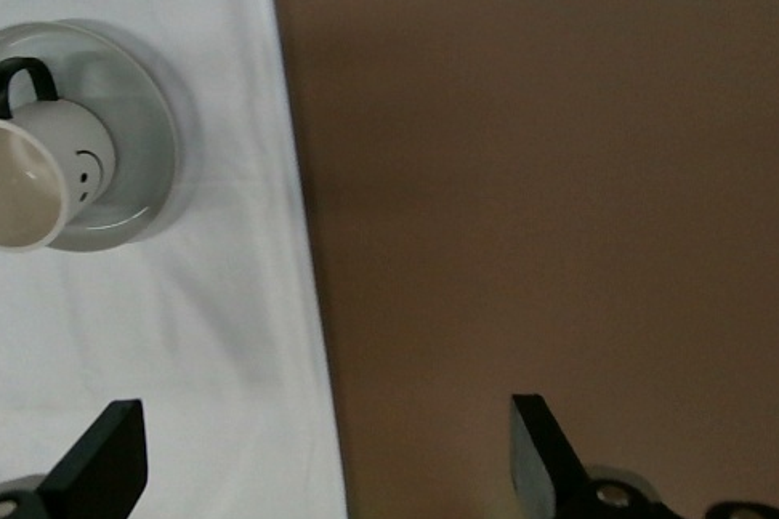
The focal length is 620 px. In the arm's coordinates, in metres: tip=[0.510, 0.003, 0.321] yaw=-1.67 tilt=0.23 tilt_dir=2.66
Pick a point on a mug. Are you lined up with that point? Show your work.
Mug: at (18, 172)
Going straight down, the gripper lands at: (387, 121)
Offset right in the image: about -0.301 m
Offset up in the image: about -0.042 m
Image right, in the arm's axes = (cos(yaw), sin(yaw)) = (cos(-1.67), sin(-1.67)) = (-0.099, -0.995)
Image up, in the arm's axes = (-sin(yaw), cos(yaw)) = (0.995, -0.099)
Move = offset right * image right + offset up * image up = -0.301 * (-0.099, -0.995) + (-0.042) * (0.995, -0.099) = (-0.012, 0.304) m
Goal = tip + move = (0.510, 0.003) + (-0.012, 0.304) = (0.498, 0.307) m
Length of the move = sqrt((-0.012)^2 + 0.304^2) = 0.304 m
Lined up (within 0.02 m)? 0.304 >= 0.02, so no
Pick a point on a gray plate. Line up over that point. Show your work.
Gray plate: at (96, 74)
Going straight down, the gripper lands at: (387, 121)
Offset right in the image: about -0.219 m
Offset up in the image: about 0.038 m
Image right, in the arm's axes = (cos(yaw), sin(yaw)) = (cos(-1.67), sin(-1.67)) = (-0.099, -0.995)
Image up, in the arm's axes = (-sin(yaw), cos(yaw)) = (0.995, -0.099)
Move = offset right * image right + offset up * image up = -0.219 * (-0.099, -0.995) + 0.038 * (0.995, -0.099) = (0.059, 0.214) m
Goal = tip + move = (0.510, 0.003) + (0.059, 0.214) = (0.569, 0.217) m
Length of the move = sqrt(0.059^2 + 0.214^2) = 0.222 m
Already lined up (within 0.02 m)? 0.222 >= 0.02, so no
